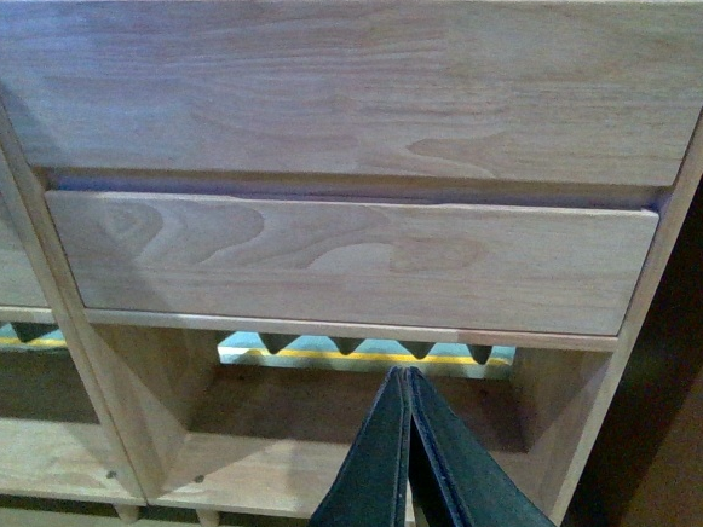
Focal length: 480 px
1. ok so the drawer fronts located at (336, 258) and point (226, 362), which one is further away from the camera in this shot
point (226, 362)
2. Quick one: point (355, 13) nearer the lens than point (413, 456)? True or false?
false
